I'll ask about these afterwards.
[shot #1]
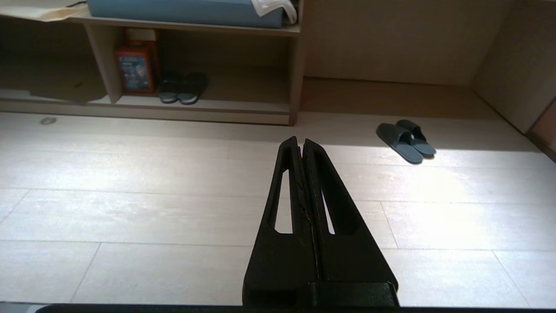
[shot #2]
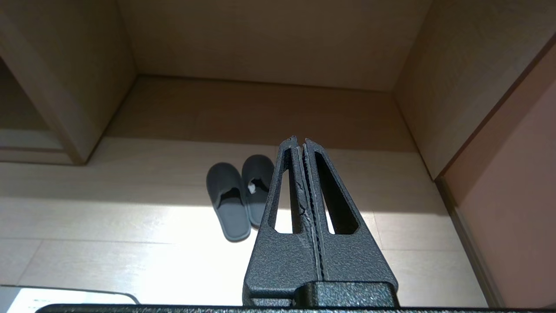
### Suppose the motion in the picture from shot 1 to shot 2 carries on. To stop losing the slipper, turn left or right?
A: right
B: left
B

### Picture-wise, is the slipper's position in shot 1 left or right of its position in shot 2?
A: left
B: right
B

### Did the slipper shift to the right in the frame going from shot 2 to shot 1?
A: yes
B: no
A

